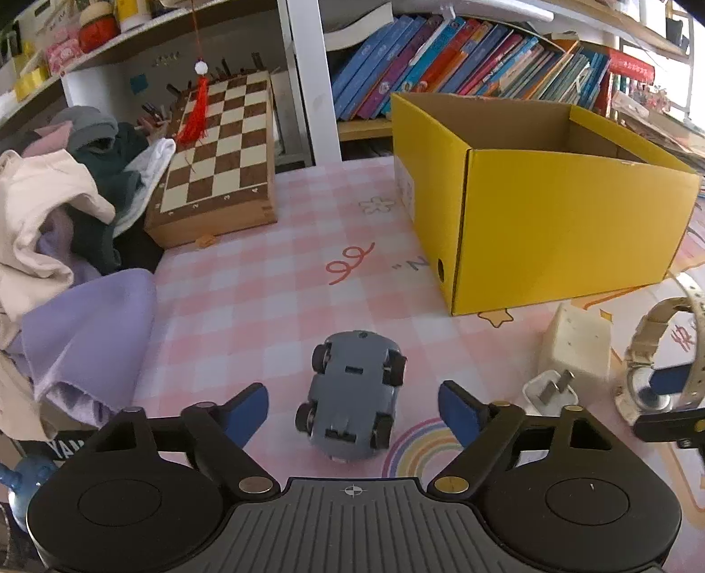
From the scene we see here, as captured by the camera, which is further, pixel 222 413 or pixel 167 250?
pixel 167 250

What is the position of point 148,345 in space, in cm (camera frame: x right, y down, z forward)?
(-16.7, 4.6, 23.4)

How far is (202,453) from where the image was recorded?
6.7 centimetres

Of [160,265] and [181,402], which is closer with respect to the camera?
[181,402]

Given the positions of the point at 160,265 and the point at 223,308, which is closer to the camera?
the point at 223,308

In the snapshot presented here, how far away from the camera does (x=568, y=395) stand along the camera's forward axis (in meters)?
0.137

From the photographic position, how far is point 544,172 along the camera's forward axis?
0.503ft

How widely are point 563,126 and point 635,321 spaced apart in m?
0.265

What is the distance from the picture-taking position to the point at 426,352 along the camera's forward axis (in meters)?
0.205

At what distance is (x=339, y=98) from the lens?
1.615 ft

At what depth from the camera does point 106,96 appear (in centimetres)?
45.7

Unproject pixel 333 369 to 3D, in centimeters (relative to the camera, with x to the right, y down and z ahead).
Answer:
(-0.9, 3.6, 14.4)

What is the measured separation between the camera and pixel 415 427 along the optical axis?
6.61 inches

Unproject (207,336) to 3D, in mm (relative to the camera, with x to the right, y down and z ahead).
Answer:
(-111, 37, 236)

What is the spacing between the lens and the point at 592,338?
0.161m

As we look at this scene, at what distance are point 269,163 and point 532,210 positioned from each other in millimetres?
277

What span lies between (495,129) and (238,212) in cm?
30.1

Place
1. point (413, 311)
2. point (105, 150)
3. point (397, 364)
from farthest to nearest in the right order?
point (105, 150) → point (413, 311) → point (397, 364)

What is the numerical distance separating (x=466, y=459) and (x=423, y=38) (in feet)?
1.952

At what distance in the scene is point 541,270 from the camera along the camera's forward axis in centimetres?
20.1

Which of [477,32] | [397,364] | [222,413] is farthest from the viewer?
[477,32]

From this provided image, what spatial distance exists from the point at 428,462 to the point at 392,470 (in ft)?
0.064

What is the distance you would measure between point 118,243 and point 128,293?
0.392 ft
